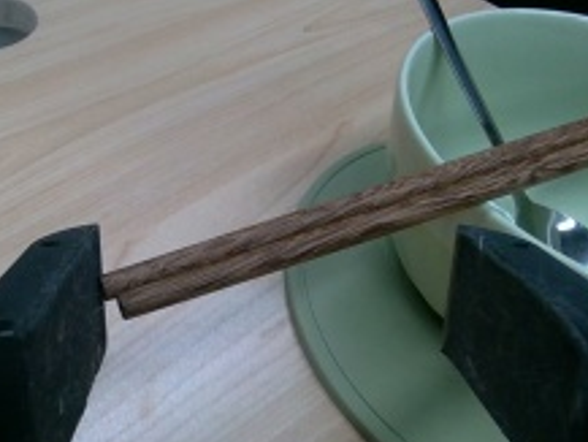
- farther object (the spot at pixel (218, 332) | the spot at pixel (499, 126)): the spot at pixel (499, 126)
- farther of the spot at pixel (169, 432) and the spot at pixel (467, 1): the spot at pixel (467, 1)
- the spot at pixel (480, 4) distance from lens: 363 millimetres
